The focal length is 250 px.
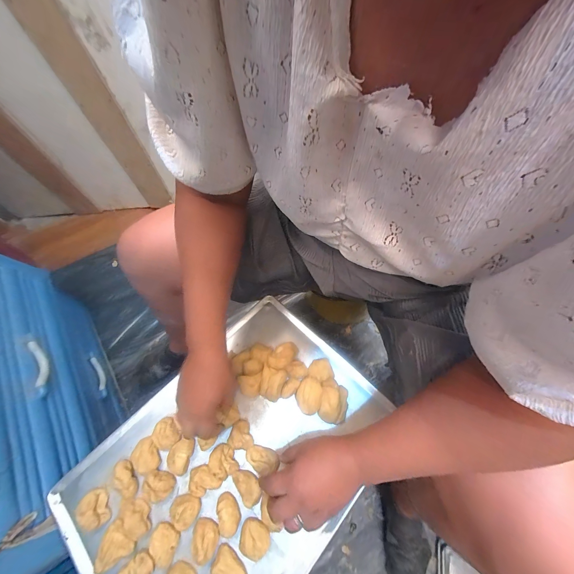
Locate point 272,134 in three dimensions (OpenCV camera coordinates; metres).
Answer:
(-0.013, -0.136, 0.219)

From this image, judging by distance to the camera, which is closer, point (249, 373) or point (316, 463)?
point (316, 463)

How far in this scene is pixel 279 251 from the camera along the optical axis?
0.413 meters

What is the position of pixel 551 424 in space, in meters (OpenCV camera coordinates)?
(0.201, 0.105, 0.188)

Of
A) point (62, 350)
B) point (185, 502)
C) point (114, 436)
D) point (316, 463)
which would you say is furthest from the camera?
point (62, 350)

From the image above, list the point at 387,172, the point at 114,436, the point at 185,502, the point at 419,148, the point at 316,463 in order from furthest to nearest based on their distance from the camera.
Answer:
1. the point at 114,436
2. the point at 185,502
3. the point at 316,463
4. the point at 387,172
5. the point at 419,148

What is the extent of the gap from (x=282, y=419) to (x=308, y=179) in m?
0.378

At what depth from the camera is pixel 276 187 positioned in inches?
9.86

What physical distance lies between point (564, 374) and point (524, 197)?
10.8cm

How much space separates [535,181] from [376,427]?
0.906ft

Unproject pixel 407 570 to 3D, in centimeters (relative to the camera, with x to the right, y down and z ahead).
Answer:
(26.0, 61.1, 53.1)

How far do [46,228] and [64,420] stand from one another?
907mm

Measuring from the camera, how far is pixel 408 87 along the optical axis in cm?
14.7

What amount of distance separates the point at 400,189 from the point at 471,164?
0.050 m

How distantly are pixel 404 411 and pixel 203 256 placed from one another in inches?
12.10

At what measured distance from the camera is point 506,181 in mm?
138

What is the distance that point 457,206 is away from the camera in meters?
0.158

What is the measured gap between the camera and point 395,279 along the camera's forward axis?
0.309 m

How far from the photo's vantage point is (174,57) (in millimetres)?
155

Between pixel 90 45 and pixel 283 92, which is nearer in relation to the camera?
pixel 283 92

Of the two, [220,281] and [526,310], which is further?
[220,281]

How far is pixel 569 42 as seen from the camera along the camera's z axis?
9.2 centimetres

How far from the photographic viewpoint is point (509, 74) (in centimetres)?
10.4
